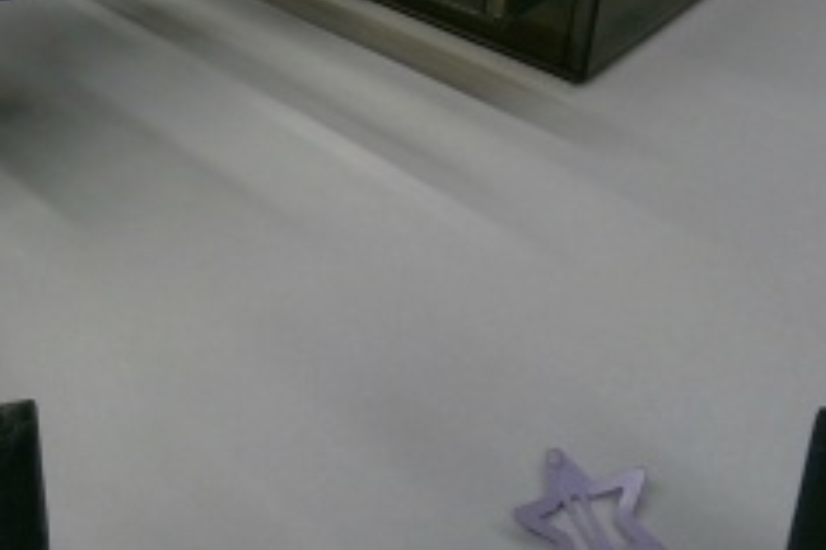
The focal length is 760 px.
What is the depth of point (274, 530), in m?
0.157
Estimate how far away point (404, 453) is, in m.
0.165
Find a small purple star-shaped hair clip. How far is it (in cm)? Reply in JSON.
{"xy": [572, 488], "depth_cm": 15.6}
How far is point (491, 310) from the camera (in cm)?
18.8
